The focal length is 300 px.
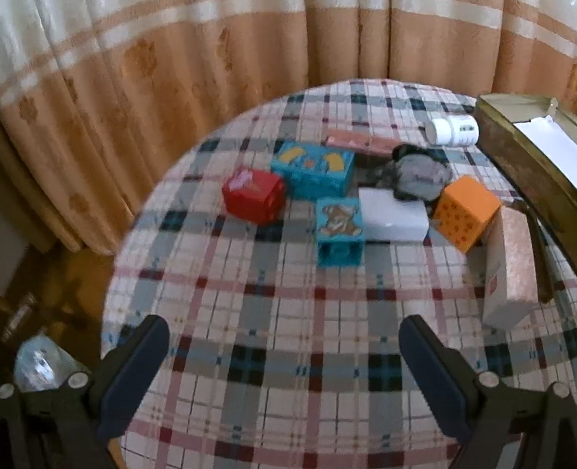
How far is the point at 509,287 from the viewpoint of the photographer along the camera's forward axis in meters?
0.137

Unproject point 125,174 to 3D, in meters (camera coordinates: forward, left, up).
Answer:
(0.648, 0.406, 0.152)

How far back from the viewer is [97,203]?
0.763 metres

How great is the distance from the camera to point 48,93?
0.482 meters

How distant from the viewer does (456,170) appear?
10.26 inches

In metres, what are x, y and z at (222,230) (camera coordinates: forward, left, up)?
(0.230, 0.052, 0.003)

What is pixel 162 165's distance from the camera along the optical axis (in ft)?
1.981

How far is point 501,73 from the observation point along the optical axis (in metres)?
0.372

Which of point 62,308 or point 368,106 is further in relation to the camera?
point 62,308

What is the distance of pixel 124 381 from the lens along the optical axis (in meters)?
0.068

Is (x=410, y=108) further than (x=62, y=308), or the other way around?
(x=62, y=308)

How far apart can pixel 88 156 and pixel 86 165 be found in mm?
29

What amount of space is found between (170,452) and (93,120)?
0.659m

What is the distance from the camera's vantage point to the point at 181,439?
12.9cm

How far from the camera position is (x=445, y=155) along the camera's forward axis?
27.6 cm

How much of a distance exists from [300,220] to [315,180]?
0.111ft

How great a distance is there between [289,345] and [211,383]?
53 mm

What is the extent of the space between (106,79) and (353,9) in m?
0.475

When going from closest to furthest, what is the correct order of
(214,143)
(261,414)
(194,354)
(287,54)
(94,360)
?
1. (261,414)
2. (194,354)
3. (214,143)
4. (287,54)
5. (94,360)

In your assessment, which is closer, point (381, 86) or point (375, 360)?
point (375, 360)

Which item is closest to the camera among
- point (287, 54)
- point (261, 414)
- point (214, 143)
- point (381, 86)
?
point (261, 414)

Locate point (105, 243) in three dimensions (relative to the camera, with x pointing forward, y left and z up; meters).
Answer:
(0.883, 0.636, -0.031)

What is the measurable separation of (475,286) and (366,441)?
0.132 metres
